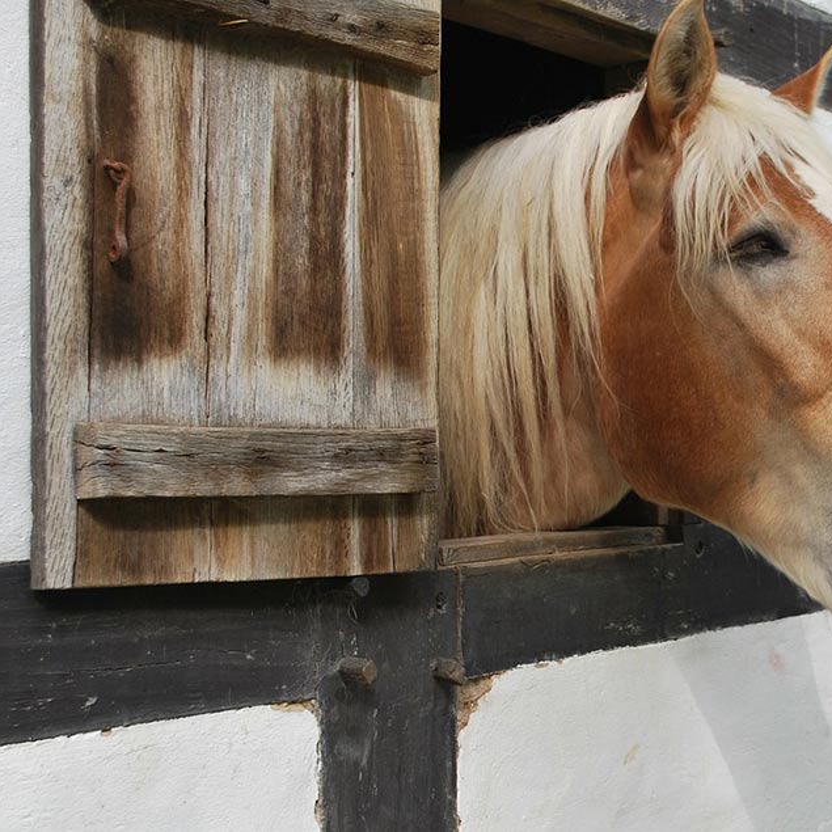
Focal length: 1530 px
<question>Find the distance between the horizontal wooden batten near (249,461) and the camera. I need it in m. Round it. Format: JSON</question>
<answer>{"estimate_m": 1.90}</answer>
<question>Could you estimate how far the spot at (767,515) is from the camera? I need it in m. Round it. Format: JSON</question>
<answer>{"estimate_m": 2.13}</answer>
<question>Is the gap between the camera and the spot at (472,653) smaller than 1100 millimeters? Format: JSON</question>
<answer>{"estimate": false}</answer>
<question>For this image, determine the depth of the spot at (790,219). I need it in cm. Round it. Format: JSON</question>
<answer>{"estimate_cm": 209}</answer>
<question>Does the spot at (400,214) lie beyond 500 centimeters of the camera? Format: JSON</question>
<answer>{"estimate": false}</answer>
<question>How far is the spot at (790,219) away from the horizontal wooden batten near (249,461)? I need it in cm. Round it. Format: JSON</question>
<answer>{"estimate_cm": 79}</answer>
